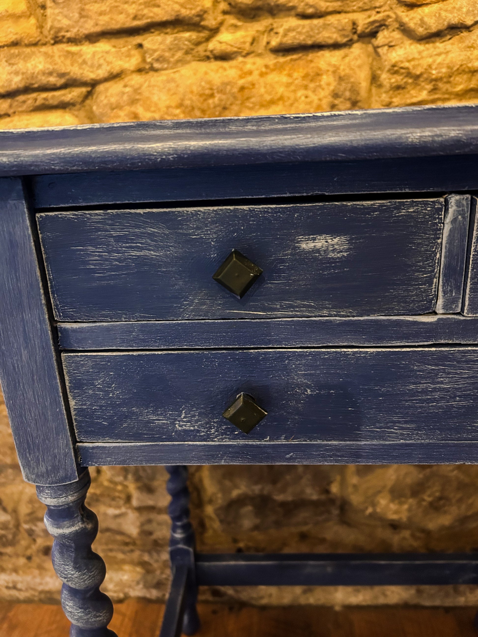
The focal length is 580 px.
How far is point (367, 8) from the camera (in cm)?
71.5
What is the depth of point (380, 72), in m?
0.74
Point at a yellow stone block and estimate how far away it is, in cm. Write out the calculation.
Location: (241, 87)
Edge pixels: (92, 102), (370, 74)
Span in pixels = √((370 - 92)² + (102 - 74)²) = 279 px
True span ≈ 35.8 cm
Distance from the camera = focal length · true span / span in pixels = 580 · 35.8 / 279 = 74.4 cm
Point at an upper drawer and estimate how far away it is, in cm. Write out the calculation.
Location: (267, 236)
Edge pixels: (47, 265), (439, 255)
Span in pixels = √((439 - 47)² + (265 - 255)²) = 392 px
True span ≈ 31.0 cm
Distance from the camera = focal length · true span / span in pixels = 580 · 31.0 / 392 = 45.9 cm
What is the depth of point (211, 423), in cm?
50.4
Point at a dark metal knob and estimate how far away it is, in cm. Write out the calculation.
Location: (237, 273)
Edge pixels: (217, 281), (258, 265)
Span in pixels = √((258 - 217)² + (281 - 265)²) = 44 px
True span ≈ 3.4 cm
Distance from the camera = focal length · true span / span in pixels = 580 · 3.4 / 44 = 44.8 cm
